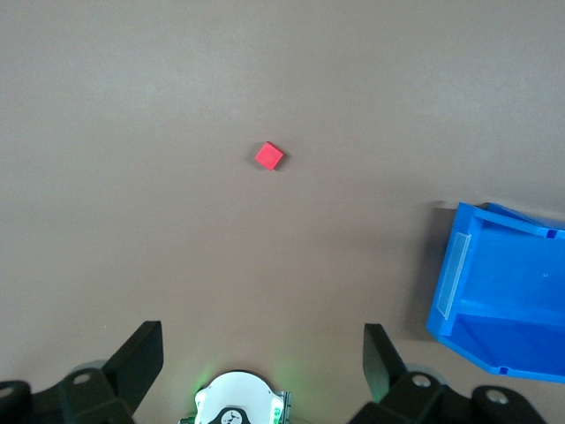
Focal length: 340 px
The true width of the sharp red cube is 1.4 inches.
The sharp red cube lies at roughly 22.1 inches from the camera.
